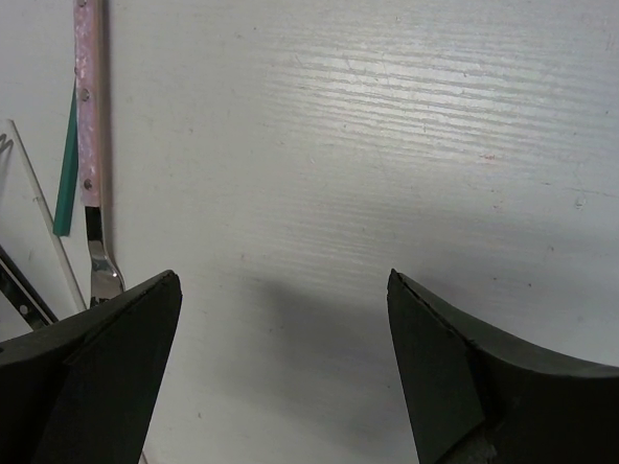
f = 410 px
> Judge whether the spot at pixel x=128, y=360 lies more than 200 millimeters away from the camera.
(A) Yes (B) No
(B)
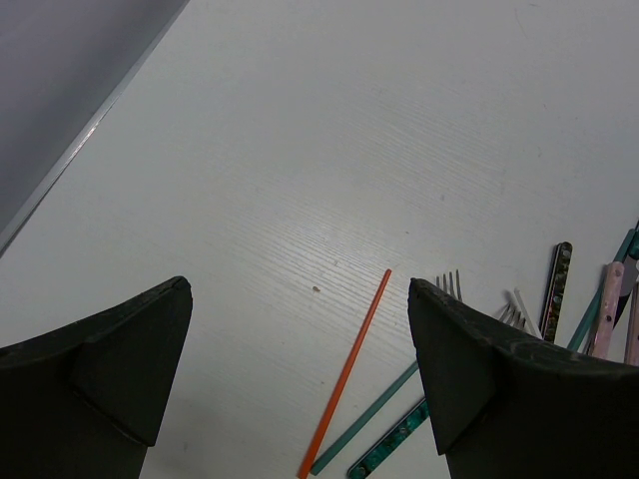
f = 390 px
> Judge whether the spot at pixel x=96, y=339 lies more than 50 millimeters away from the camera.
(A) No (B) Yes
(B)
